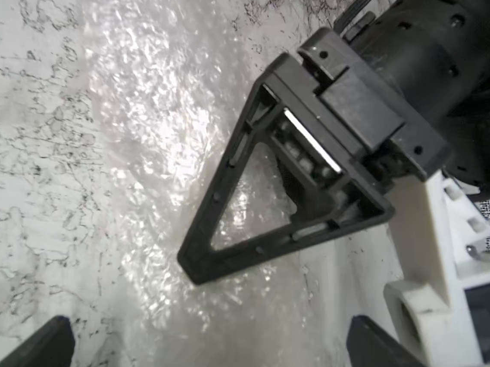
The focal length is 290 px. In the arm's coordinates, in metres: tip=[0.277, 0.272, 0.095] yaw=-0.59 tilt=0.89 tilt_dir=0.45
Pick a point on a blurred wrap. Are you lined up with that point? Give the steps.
Blurred wrap: at (157, 100)
Going straight down, the gripper lands at: (138, 305)
Error right in the image ≈ 0.002 m
Error up in the image ≈ 0.118 m
Image right, in the arm's axes = (cos(yaw), sin(yaw)) = (cos(-0.59), sin(-0.59)) = (0.831, -0.556)
Image up, in the arm's axes = (-sin(yaw), cos(yaw)) = (0.556, 0.831)
Move = error right × image right + error up × image up = 0.002 × (0.831, -0.556) + 0.118 × (0.556, 0.831) = (0.067, 0.097) m
New position = tip + move = (0.277, 0.272) + (0.067, 0.097) = (0.344, 0.369) m
Length of the move = √(0.067² + 0.097²) = 0.118 m
Lined up (within 0.02 m)? 0.118 ≥ 0.02, so no
